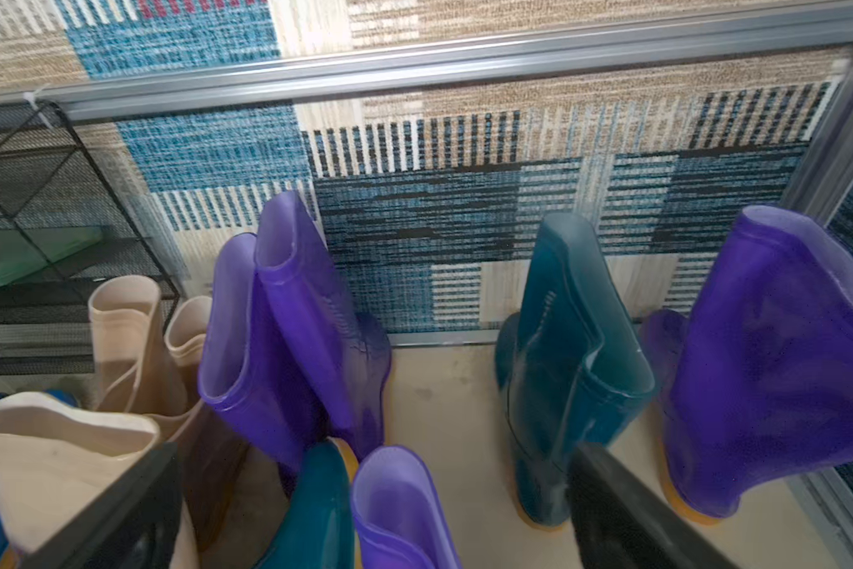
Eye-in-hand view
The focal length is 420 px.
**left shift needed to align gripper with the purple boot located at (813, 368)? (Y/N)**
N.

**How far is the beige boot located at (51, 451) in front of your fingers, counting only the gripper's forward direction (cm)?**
Around 11.2 centimetres.

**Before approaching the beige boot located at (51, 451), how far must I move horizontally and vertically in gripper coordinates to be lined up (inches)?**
7.9 inches to the left, then 5.5 inches down.

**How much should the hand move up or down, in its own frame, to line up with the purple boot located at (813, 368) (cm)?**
13.4 centimetres down.

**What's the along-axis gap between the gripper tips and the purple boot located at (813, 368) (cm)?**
Around 17.6 centimetres.

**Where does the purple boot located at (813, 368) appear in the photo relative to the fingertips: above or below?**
Above.

